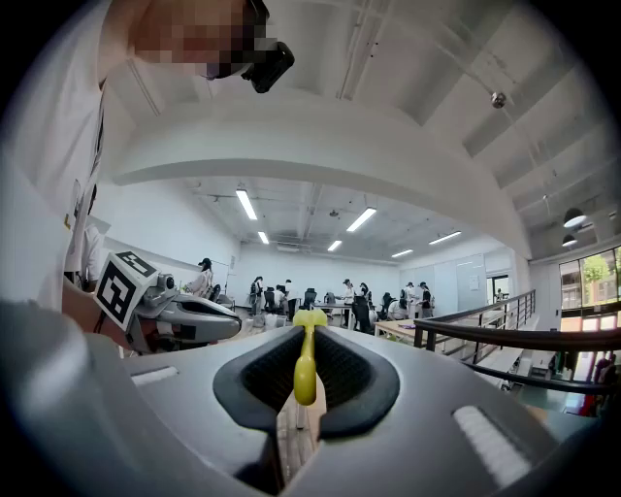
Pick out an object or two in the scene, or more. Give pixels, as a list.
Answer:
- yellow shaft (304, 364)

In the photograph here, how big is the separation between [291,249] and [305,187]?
9.937ft

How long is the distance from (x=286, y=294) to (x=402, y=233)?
5182mm

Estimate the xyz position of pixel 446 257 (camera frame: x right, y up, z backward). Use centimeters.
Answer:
(514.8, -17.9, -432.2)

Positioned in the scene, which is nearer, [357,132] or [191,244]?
[357,132]

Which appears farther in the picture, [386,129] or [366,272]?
[366,272]

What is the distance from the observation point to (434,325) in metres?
0.86

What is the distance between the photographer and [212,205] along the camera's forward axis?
3689mm

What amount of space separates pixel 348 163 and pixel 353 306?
2.65 metres

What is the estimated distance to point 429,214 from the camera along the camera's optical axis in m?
3.83

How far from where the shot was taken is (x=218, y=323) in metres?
0.15

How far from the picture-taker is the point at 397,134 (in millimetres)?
1352

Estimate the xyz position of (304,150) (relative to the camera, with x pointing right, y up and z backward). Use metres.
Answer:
(-0.049, 0.883, -1.117)

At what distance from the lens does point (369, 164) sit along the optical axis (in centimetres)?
117.9

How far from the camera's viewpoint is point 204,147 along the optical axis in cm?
103.9

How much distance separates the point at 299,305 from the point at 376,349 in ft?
20.00

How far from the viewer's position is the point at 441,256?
4.53 m

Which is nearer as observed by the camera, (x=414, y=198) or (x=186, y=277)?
(x=414, y=198)
